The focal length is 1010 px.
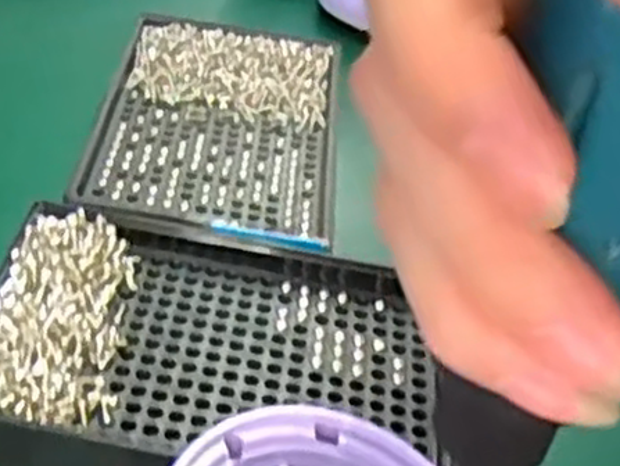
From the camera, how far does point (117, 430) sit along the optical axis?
26.6 centimetres

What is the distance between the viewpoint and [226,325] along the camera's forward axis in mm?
301

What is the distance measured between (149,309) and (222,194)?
6.6 centimetres

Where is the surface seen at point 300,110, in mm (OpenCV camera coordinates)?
(-4, -48, 397)

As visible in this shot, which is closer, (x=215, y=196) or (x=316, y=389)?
(x=316, y=389)

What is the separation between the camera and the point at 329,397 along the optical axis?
28.8cm

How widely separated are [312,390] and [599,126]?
16.8cm

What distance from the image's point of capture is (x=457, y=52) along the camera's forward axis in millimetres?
125

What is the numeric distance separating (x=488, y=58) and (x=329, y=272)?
0.671 feet

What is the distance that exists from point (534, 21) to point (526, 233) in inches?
1.09

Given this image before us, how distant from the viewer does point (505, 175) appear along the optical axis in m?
0.129

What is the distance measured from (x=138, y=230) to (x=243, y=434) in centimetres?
11.4

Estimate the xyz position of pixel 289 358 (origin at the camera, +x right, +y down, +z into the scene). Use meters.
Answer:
(-0.006, 0.036, 0.296)

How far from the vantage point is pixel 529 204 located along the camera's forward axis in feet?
0.428

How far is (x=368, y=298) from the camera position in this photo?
0.321 metres

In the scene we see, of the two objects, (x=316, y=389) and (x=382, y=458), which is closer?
(x=382, y=458)

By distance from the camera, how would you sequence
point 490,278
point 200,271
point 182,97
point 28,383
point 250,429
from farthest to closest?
point 182,97, point 200,271, point 28,383, point 250,429, point 490,278

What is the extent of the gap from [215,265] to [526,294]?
192 millimetres

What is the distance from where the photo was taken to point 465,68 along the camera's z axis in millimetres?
125

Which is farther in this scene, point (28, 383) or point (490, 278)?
point (28, 383)

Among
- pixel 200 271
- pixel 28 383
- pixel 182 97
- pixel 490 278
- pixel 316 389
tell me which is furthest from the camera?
pixel 182 97

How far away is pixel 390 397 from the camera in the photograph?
0.292m

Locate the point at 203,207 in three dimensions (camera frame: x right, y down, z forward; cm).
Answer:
(-3.7, -0.9, 34.5)
